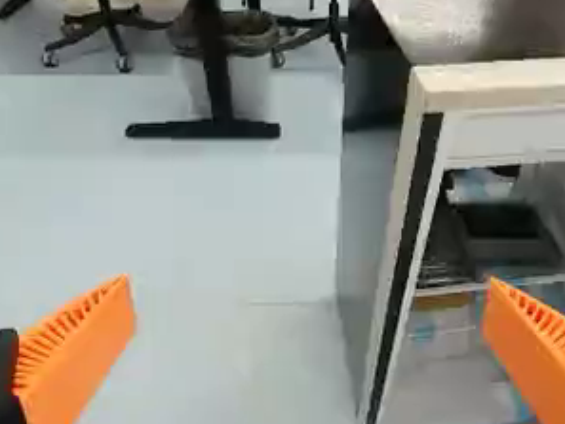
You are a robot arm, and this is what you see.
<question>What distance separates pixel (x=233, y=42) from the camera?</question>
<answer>1.477 meters.</answer>
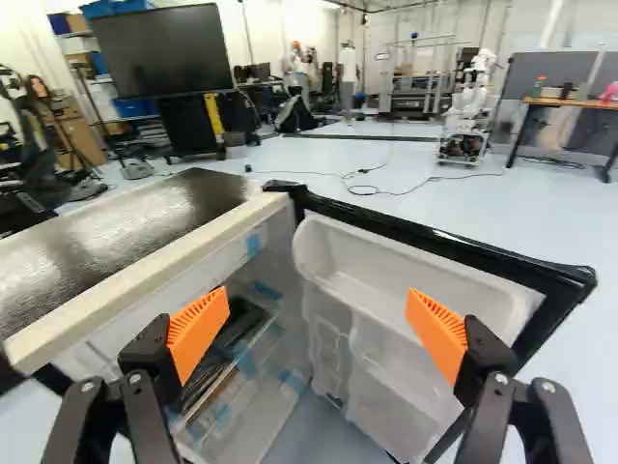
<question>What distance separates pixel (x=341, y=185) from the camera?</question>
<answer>2.609 meters.</answer>
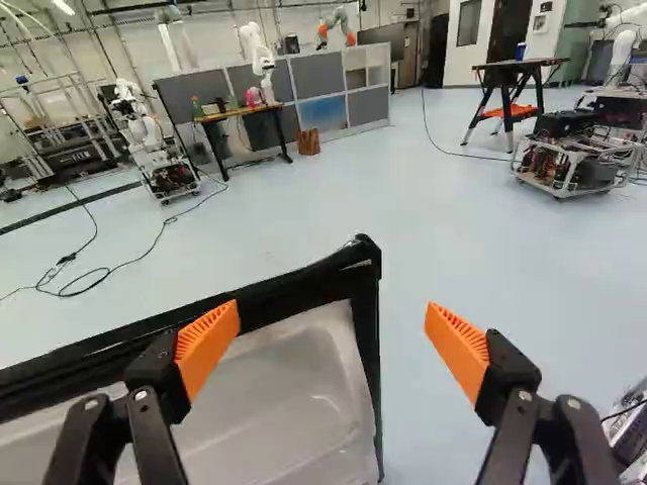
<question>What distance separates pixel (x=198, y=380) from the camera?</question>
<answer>0.129 meters.</answer>
